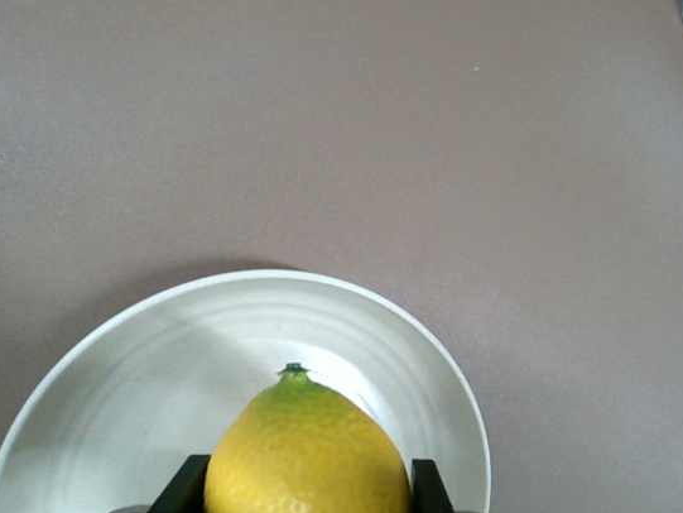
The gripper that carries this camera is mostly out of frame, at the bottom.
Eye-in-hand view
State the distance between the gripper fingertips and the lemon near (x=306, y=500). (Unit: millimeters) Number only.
46
